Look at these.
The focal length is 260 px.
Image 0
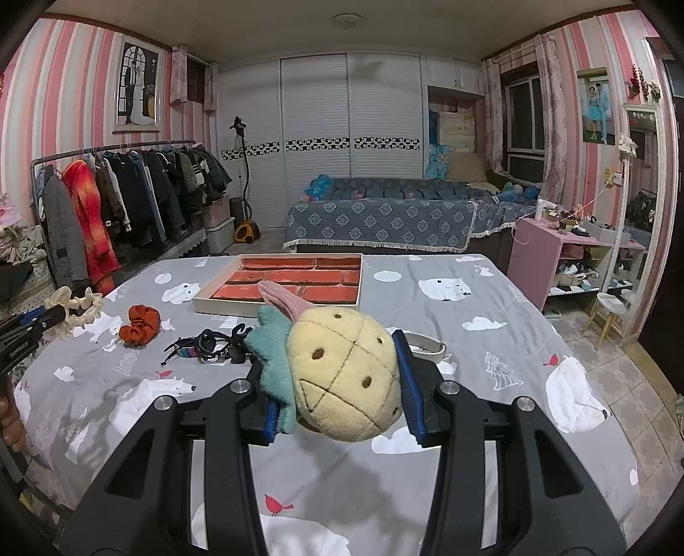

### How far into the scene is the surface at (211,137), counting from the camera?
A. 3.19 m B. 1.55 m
A

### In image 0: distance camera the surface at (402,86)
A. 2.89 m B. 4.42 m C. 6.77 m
A

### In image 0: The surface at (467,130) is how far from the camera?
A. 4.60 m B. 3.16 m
B

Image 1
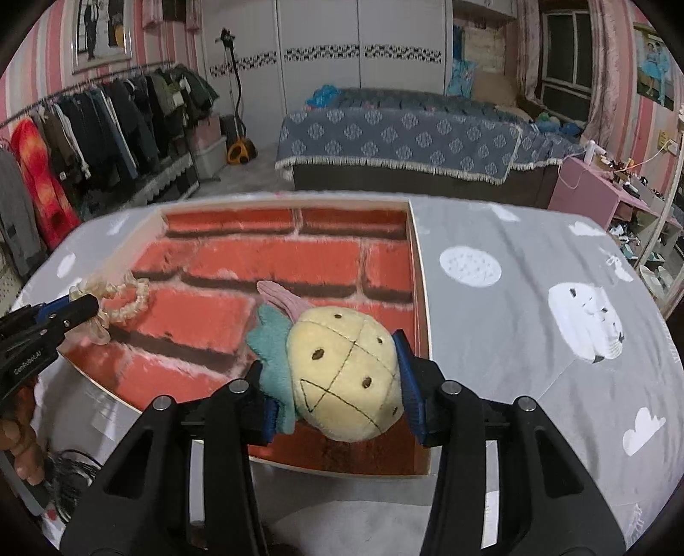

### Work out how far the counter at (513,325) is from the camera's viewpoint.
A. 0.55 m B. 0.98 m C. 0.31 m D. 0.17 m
D

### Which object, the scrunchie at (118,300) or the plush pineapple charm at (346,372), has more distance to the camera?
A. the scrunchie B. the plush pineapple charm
A

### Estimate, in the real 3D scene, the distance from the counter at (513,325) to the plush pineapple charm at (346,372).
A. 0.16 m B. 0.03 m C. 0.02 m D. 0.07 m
A

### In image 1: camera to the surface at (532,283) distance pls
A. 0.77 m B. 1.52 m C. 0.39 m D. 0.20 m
D

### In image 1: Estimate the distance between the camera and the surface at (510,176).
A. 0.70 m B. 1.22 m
B

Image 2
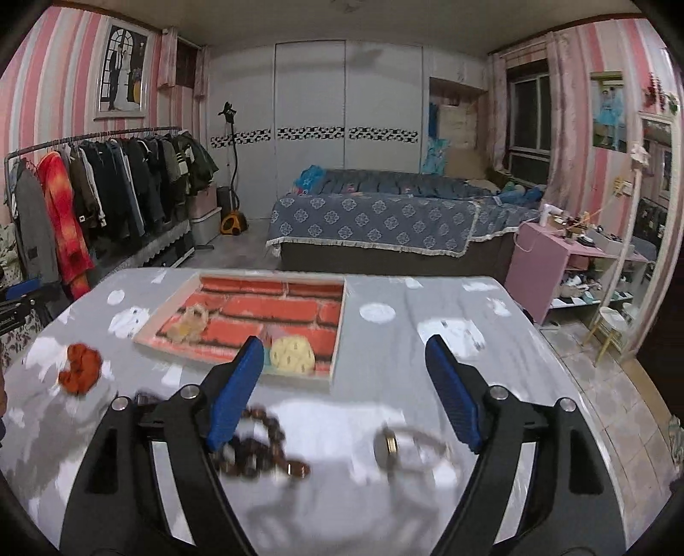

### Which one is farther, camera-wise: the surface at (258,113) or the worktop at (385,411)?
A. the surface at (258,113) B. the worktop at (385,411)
A

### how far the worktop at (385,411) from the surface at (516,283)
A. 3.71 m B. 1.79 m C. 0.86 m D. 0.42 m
B

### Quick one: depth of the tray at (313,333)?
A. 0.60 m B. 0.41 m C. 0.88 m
B

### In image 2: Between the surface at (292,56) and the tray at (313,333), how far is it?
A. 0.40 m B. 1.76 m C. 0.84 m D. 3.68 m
D

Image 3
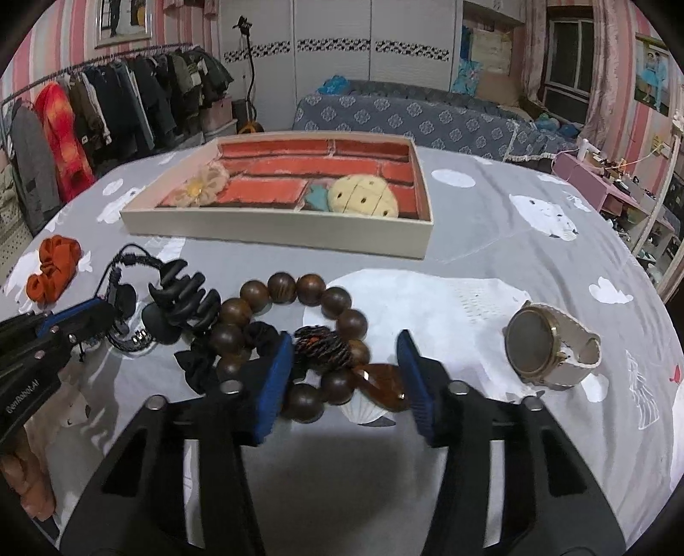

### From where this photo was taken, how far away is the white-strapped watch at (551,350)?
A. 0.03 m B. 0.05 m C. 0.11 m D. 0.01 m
C

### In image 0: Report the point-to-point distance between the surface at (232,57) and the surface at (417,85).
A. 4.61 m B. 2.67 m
B

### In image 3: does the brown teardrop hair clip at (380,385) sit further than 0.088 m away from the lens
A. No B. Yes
B

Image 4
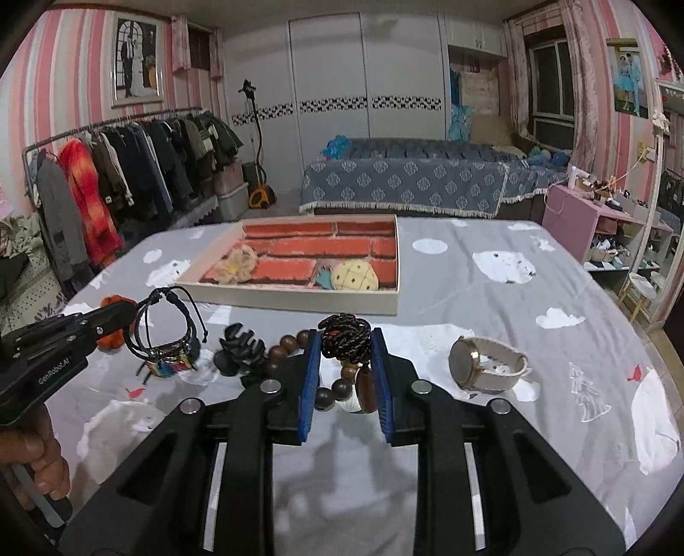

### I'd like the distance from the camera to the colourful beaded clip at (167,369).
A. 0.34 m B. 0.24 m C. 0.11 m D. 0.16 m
B

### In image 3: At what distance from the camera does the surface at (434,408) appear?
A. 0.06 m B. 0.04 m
A

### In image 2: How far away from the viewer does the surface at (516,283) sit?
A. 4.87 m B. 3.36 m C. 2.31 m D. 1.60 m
D

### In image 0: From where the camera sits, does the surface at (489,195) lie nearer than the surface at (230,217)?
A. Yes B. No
A

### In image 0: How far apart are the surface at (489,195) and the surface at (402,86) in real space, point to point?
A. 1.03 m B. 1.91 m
B

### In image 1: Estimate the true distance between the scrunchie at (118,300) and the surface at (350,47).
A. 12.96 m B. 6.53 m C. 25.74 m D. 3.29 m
D

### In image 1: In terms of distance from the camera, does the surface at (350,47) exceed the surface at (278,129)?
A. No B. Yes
A

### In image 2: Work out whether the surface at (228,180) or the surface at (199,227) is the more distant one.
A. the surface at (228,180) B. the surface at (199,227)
A

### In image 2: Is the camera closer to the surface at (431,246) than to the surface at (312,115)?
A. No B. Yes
B

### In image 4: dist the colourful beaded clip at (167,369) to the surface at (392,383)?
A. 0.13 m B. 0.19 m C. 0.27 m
C

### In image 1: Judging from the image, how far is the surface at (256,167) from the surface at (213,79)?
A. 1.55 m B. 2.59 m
A

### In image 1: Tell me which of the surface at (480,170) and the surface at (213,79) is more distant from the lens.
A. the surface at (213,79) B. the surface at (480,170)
A

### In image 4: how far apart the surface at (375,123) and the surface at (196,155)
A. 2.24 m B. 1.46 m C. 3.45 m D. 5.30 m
A

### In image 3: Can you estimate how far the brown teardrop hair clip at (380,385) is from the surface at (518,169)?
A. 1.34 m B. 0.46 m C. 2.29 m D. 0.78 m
B

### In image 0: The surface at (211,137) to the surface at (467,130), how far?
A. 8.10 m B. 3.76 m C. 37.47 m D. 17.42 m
B

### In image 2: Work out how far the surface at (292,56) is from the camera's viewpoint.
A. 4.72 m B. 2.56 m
B

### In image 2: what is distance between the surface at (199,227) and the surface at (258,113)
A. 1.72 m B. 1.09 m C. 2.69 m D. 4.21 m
A

